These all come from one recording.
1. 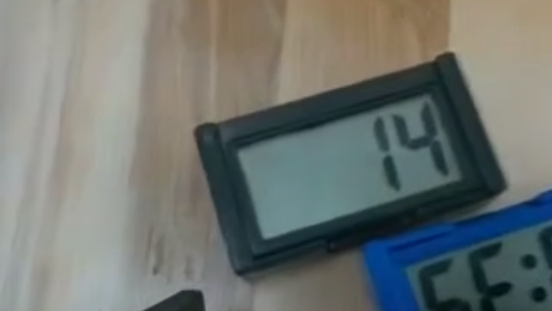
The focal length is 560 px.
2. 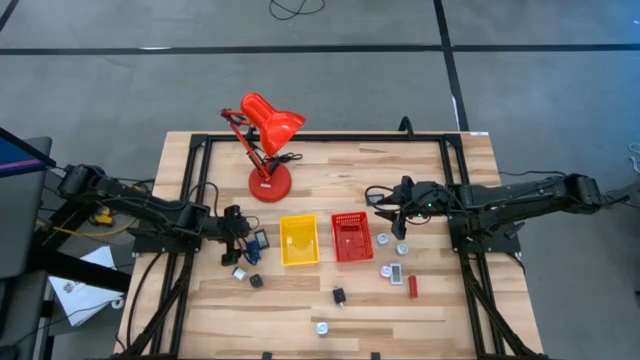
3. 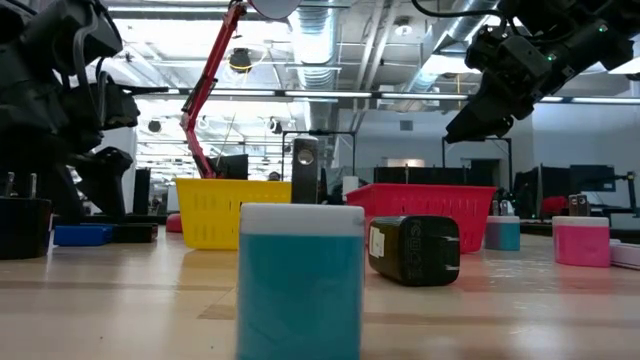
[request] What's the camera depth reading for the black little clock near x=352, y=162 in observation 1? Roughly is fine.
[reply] 128 millimetres
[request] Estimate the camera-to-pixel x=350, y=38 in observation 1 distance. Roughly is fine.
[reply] 149 millimetres
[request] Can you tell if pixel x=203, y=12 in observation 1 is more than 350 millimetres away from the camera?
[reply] no
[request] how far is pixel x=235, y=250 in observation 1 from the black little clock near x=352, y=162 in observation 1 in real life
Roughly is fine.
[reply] 33 millimetres
